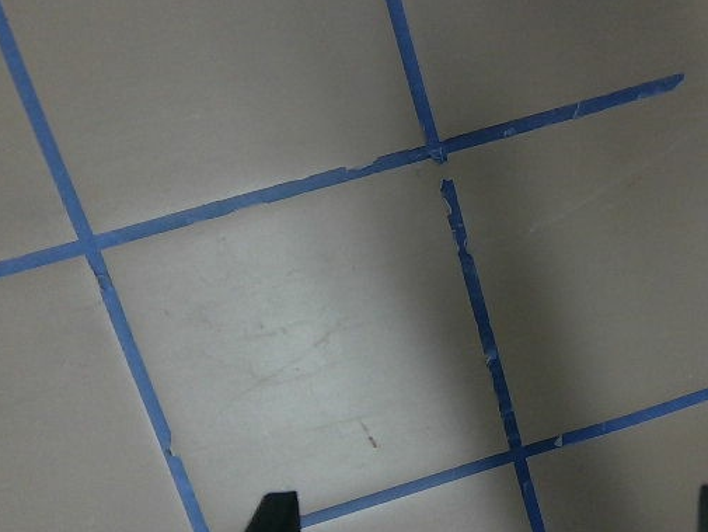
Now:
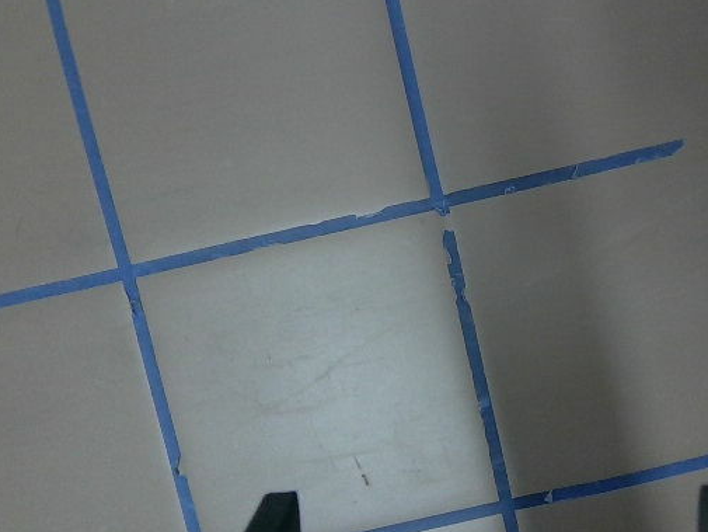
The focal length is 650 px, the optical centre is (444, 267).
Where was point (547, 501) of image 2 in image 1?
[557, 446]
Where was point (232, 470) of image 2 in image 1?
[229, 447]
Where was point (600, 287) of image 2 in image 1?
[604, 229]
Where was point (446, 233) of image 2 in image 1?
[444, 182]
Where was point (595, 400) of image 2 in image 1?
[600, 344]
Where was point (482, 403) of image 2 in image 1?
[489, 355]
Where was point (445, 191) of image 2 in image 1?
[441, 137]
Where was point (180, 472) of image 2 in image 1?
[172, 453]
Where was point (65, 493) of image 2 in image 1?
[45, 488]
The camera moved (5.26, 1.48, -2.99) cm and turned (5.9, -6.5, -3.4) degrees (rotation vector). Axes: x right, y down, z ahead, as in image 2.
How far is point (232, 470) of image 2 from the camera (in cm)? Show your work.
Same point in image 1: (229, 447)
Lens distortion: small
Corrected for the turn = (229, 447) rotated by (-5.9, 6.5, 3.4) degrees = (290, 503)
Parallax in x = 290 - 232 = 58 px
Pixels from centre = 290 - 444 = -154 px
Depth = (focal length × move right - pixels from centre × move ahead) / parallax = (650 × 5.26 - (-154) × (-2.99)) / 58 = (3419 - 460.46) / 58 = 2958.54 / 58 = 51.0 cm
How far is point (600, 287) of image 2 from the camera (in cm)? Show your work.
Same point in image 1: (604, 229)
Lens distortion: small
Corrected for the turn = (604, 229) rotated by (-5.9, 6.5, 3.4) degrees = (685, 308)
Parallax in x = 685 - 600 = 85 px
Pixels from centre = 685 - 444 = 241 px
Depth = (focal length × move right - pixels from centre × move ahead) / parallax = (650 × 5.26 - 241 × (-2.99)) / 85 = (3419 - (-720.59)) / 85 = 4139.59 / 85 = 48.7 cm
